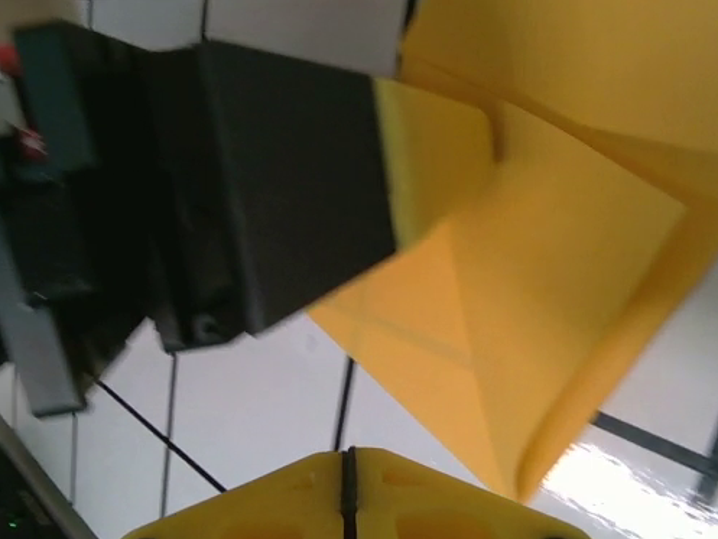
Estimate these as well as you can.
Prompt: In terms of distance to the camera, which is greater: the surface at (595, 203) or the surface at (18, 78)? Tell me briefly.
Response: The surface at (595, 203) is further.

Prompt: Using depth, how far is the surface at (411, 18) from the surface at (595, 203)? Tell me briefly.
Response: Straight line: 2.9 in.

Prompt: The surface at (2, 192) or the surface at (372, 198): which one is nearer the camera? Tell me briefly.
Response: Closer: the surface at (2, 192)

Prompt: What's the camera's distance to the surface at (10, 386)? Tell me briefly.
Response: The surface at (10, 386) sits about 16.0 in away.

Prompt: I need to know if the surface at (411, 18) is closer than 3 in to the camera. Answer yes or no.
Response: no

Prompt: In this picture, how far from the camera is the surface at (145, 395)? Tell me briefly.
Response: Its depth is about 10.9 in.

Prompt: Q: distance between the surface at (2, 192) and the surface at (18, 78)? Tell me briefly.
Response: The distance is about 0.8 in.

